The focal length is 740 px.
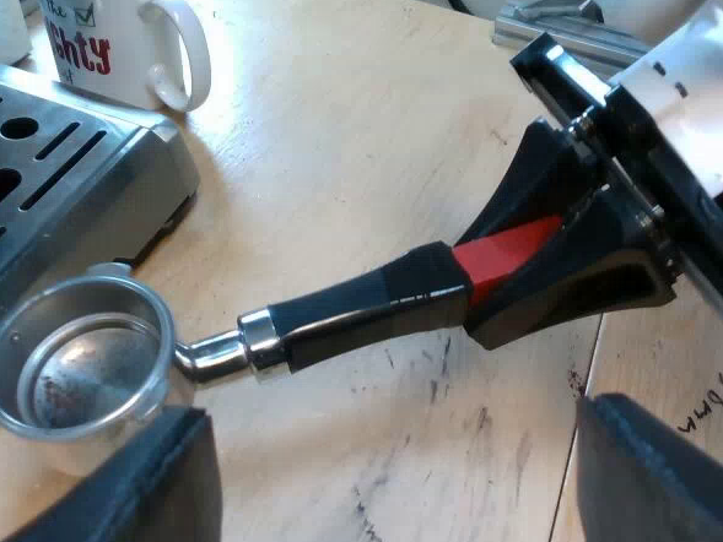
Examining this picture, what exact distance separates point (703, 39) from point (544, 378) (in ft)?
0.633

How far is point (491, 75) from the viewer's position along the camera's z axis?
571 mm

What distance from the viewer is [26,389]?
10.16 inches

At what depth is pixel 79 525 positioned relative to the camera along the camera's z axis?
8.2 cm

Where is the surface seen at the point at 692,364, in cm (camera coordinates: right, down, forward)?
(17.6, 5.0, 39.2)

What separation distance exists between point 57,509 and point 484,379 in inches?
12.11

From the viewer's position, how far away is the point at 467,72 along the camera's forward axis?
1.868ft

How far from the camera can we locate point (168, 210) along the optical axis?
413 mm

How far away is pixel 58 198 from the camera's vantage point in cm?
36.0

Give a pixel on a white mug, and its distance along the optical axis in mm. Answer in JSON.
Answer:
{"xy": [113, 32], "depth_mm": 455}

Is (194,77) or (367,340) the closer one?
(367,340)

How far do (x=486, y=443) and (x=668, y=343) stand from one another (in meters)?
0.125

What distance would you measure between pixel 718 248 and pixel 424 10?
1.498 feet

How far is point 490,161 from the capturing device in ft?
1.639

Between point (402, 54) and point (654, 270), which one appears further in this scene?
point (402, 54)

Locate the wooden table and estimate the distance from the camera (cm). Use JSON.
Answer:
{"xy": [346, 124], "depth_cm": 51.5}

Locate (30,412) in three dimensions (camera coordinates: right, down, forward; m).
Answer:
(-0.110, 0.047, 0.251)

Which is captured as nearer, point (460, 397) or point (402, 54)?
point (460, 397)

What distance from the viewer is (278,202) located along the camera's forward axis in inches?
17.92
